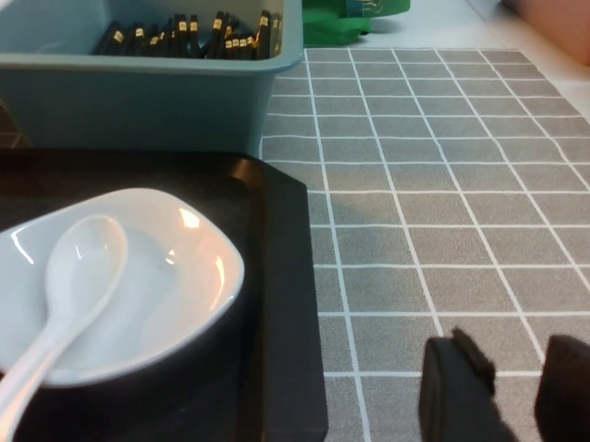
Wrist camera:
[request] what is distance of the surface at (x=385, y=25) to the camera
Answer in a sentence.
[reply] From the viewpoint of this photo, the surface at (x=385, y=25) is 60.4 cm away.
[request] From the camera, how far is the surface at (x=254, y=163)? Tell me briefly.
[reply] The surface at (x=254, y=163) sits 36.8 cm from the camera.
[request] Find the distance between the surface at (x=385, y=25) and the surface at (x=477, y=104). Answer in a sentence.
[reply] The real-world distance between the surface at (x=385, y=25) and the surface at (x=477, y=104) is approximately 18.8 cm.
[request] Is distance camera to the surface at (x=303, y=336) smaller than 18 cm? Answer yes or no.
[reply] no
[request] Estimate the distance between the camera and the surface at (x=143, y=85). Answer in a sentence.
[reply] Relative to the camera, the surface at (x=143, y=85) sits at a depth of 35.0 cm.
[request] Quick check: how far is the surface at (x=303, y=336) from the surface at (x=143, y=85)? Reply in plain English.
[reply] Straight-line distance, the surface at (x=303, y=336) to the surface at (x=143, y=85): 19.7 cm.
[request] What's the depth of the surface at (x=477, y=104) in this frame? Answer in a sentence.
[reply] The distance from the camera to the surface at (x=477, y=104) comes out to 46.4 cm.
